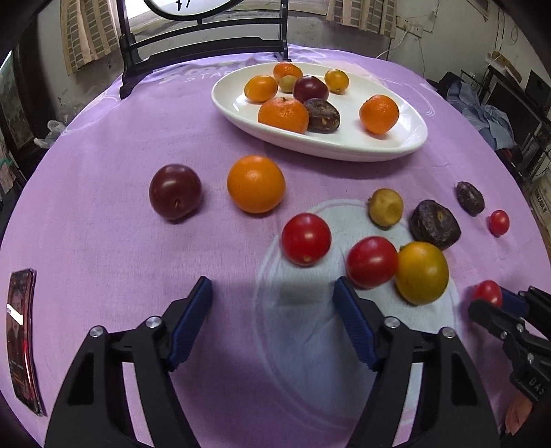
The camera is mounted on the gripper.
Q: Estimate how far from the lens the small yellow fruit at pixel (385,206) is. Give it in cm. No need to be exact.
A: 13 centimeters
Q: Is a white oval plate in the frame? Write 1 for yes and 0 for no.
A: 1
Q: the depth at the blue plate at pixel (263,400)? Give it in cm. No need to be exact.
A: I don't see any blue plate in this image.
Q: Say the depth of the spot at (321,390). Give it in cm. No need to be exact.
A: 9 centimeters
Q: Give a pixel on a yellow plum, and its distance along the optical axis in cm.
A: (422,272), 10 centimeters
